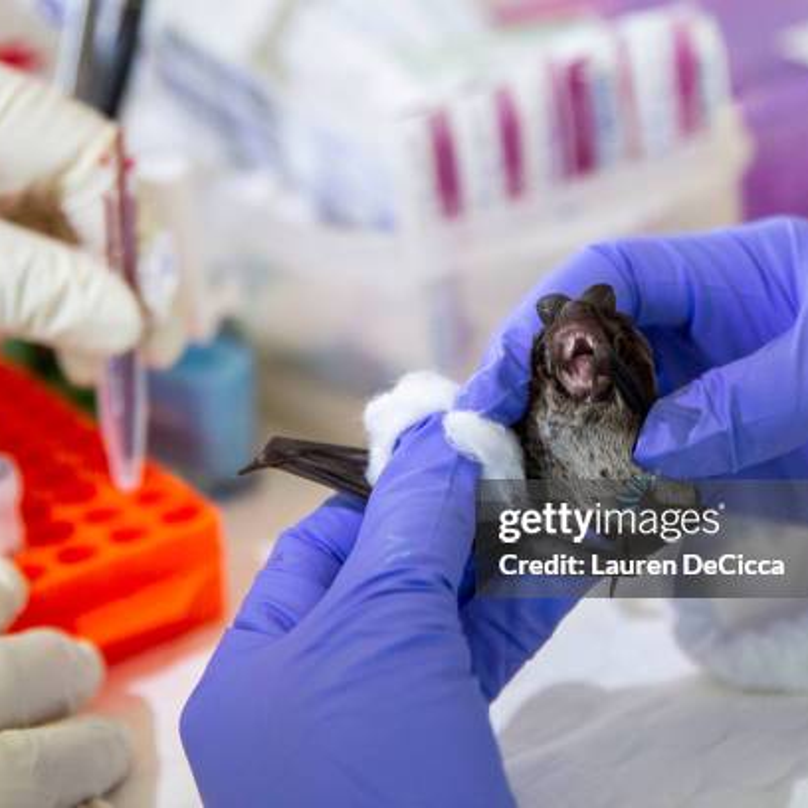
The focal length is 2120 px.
Of the bat and the plastic storage bin at x=444, y=266, the one with the larger depth is the plastic storage bin.
The span of the blue plastic object from edge to edge is 31 mm.
Seen from the camera, the blue plastic object lies at a depth of 607 mm.
